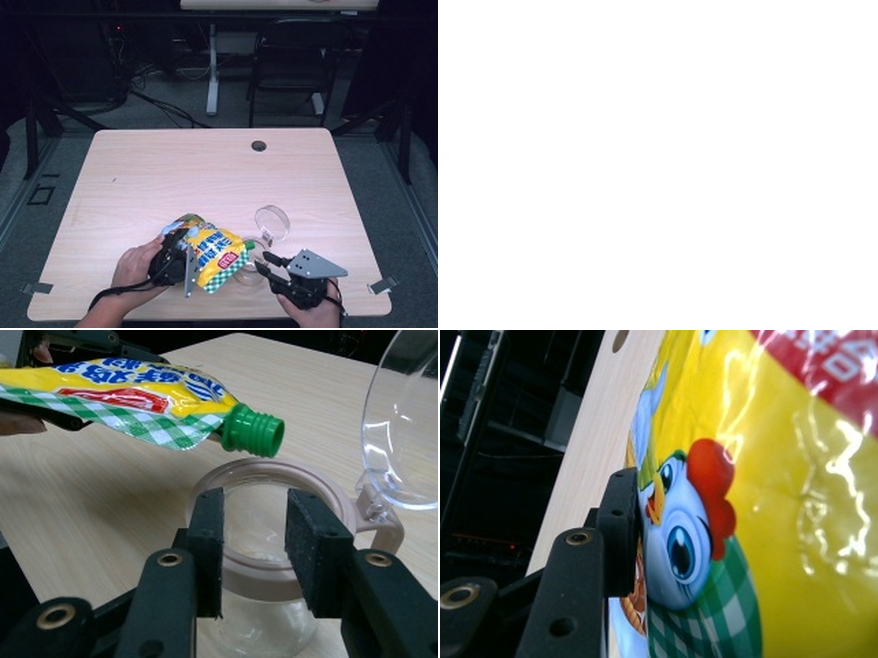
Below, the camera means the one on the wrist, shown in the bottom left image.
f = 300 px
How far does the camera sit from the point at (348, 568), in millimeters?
That's 73 millimeters.

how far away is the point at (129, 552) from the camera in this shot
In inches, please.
Estimated at 9.4 inches.

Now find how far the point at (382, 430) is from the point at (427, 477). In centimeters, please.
Roughly 3.3 centimeters.

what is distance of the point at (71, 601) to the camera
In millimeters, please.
Somewhere near 60 millimeters.

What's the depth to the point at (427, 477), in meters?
Roughly 0.116 meters.

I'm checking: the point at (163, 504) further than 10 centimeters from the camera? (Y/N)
Y

